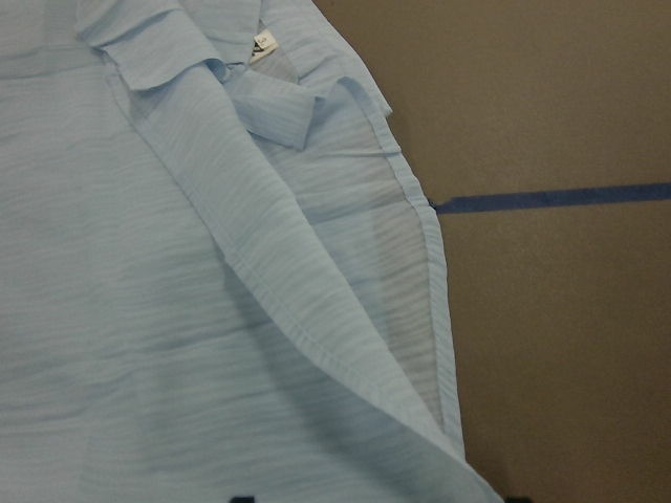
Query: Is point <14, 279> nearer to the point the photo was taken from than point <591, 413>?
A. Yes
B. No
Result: B.
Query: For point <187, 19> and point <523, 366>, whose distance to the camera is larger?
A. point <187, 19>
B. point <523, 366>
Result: A.
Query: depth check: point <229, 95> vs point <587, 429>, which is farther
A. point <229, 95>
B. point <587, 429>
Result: A.
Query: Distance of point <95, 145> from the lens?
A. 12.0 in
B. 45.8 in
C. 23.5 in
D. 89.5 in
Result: A.
